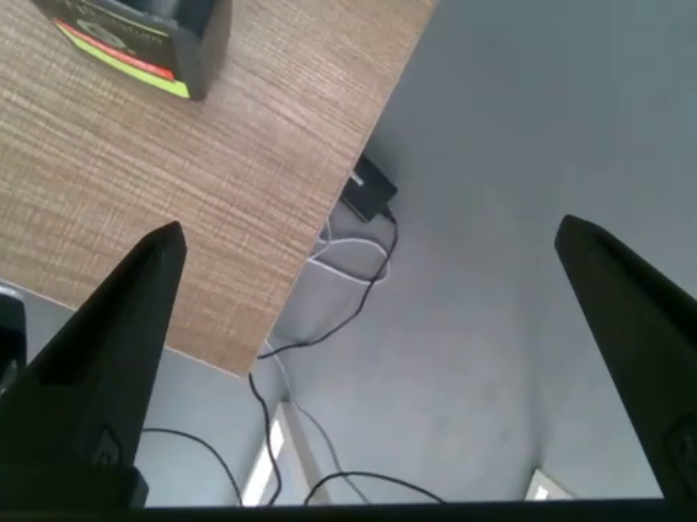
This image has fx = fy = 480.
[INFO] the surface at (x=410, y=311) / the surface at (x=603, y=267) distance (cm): 100
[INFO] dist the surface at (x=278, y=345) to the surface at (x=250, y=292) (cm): 79
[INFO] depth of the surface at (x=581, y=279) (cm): 12
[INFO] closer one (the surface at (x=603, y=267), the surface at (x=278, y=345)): surface at (x=603, y=267)
